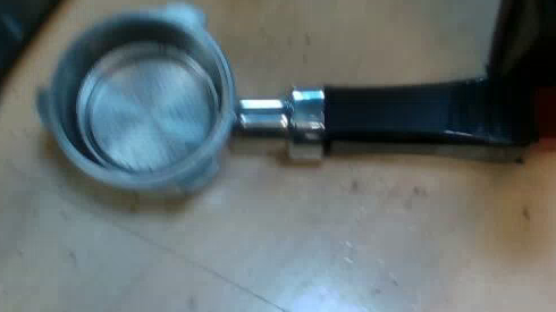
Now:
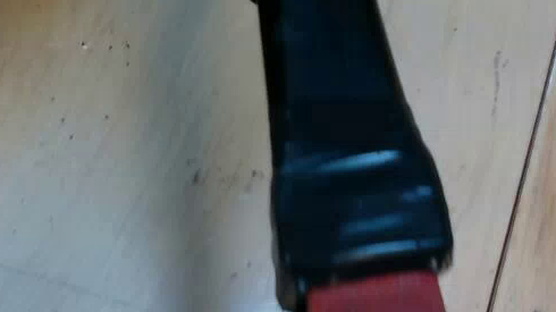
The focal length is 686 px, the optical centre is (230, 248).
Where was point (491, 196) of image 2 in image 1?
out of view
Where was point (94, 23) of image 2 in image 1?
[279, 3]
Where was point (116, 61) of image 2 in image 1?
[295, 48]
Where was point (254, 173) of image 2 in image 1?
[418, 190]
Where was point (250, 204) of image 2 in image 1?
[408, 223]
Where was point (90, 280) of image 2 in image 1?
[233, 273]
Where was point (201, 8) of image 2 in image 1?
[393, 2]
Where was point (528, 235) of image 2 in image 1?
out of view
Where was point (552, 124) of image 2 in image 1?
out of view
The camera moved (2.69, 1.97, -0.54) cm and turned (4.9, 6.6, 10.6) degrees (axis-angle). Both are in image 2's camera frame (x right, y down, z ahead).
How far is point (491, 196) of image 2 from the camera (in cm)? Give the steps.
In image 1: out of view, so can't triangulate
Estimated depth ≈ 27.0 cm
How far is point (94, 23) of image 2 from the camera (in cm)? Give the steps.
In image 1: (279, 3)
Lens distortion: small
Without the rotation = (279, 3) rotated by (-4.9, -6.6, -10.6) degrees = (161, 69)
Shift in x = 161 − 94 = 67 px
Pixels from centre = 161 − 230 = -69 px
Depth = (focal length × move right − pixels from centre × move ahead) ÷ shift = (686 × 2.69 − (-69) × (-0.54)) ÷ 67 = (1845.34 − 37.26) ÷ 67 = 1808.08 ÷ 67 = 27.0 cm
